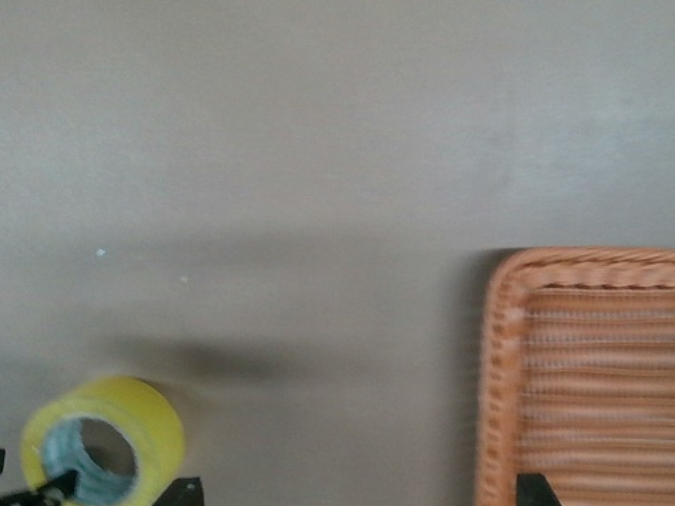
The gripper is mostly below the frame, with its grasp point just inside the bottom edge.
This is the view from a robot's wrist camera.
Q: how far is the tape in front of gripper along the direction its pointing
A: Around 228 millimetres forward.
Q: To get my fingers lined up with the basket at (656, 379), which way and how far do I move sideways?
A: It comes to 222 millimetres right.
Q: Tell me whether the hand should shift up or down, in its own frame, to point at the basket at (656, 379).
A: Shift down.
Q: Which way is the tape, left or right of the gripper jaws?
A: Hmm, left.
